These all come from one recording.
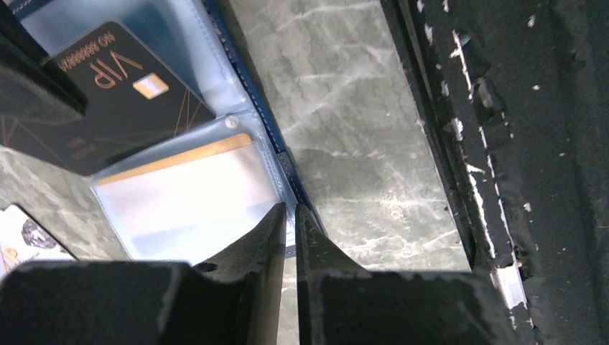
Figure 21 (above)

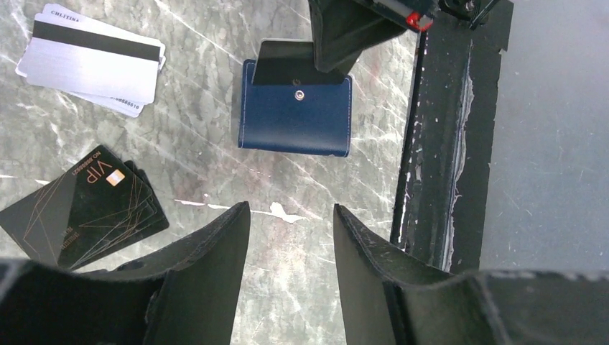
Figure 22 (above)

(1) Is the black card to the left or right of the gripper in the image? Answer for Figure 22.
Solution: left
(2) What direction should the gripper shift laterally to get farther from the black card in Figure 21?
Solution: right
